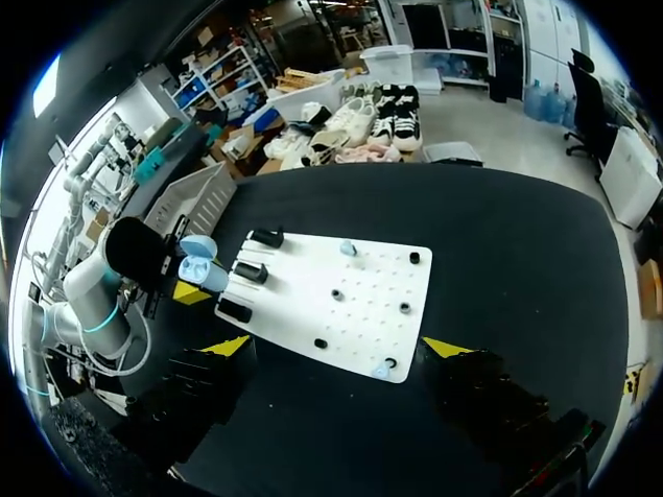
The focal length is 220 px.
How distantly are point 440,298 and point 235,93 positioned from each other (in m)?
3.89

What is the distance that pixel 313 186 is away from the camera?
395mm

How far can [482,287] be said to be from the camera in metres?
0.21

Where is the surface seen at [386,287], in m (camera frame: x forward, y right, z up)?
(0.243, 0.063, -0.044)

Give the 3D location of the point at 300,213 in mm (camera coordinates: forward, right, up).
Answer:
(368, -53, 59)

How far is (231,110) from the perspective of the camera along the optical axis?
2901 mm

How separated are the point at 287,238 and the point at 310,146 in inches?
21.04

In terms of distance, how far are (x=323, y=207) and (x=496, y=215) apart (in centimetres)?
27.0

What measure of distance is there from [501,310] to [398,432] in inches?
6.89

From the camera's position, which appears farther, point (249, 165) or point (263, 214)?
point (249, 165)

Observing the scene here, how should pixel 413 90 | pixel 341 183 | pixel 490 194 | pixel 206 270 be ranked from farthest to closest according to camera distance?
pixel 413 90 > pixel 341 183 > pixel 490 194 > pixel 206 270

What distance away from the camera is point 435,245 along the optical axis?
0.26m

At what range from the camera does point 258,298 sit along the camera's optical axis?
297mm

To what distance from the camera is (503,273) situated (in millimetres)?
204

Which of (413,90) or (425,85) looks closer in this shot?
(413,90)

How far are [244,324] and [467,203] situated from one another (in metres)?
0.36

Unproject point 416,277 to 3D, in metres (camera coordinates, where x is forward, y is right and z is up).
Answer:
(0.237, 0.096, -0.032)

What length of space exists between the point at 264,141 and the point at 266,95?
6.462 ft

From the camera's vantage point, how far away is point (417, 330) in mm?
206

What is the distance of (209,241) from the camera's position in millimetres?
165

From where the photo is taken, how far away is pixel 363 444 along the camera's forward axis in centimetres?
16.4

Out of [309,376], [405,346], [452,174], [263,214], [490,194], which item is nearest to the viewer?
[405,346]

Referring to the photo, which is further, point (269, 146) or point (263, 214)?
point (269, 146)
